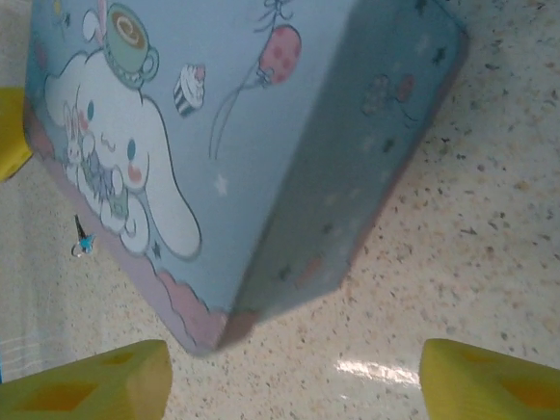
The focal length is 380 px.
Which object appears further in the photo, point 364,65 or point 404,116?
point 404,116

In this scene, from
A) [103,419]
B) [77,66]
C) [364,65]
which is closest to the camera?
[103,419]

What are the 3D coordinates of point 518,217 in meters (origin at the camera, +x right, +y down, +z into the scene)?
(0.079, 0.002, 0.122)

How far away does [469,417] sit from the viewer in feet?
0.221

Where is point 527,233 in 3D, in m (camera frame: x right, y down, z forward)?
(0.081, 0.008, 0.120)

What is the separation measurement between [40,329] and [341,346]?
432 millimetres

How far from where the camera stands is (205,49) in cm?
10.2

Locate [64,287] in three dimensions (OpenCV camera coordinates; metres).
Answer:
(-0.224, 0.081, 0.393)

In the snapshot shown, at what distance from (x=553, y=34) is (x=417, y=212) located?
0.228 feet

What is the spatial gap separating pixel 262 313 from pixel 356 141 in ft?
0.205

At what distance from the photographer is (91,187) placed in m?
0.157

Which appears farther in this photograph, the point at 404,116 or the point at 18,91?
the point at 18,91

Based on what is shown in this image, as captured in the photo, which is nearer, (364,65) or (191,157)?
(364,65)

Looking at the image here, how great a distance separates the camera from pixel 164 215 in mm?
123

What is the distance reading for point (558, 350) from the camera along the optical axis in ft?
0.383

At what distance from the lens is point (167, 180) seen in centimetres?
12.0

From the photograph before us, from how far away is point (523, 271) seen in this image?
0.122m

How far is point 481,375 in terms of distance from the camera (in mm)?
69

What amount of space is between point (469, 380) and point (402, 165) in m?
0.089

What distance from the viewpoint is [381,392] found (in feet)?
0.524

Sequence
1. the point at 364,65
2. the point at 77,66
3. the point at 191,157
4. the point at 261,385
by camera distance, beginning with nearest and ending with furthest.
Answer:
the point at 364,65, the point at 191,157, the point at 77,66, the point at 261,385

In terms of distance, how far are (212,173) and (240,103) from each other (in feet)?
0.069

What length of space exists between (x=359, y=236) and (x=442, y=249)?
3.2 centimetres
